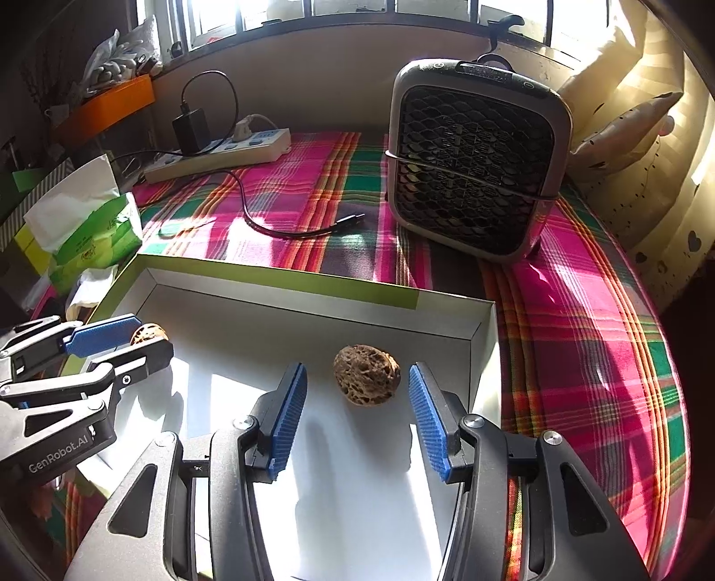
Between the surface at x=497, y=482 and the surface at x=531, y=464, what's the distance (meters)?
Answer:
0.021 meters
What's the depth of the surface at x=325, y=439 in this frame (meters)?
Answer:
0.118 meters
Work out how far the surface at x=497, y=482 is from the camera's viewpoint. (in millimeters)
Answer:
50 millimeters
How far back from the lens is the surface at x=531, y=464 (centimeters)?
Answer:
6.0 centimeters
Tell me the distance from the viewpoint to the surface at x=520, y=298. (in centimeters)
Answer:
16.6 centimeters
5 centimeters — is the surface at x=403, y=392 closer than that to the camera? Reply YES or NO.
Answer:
NO
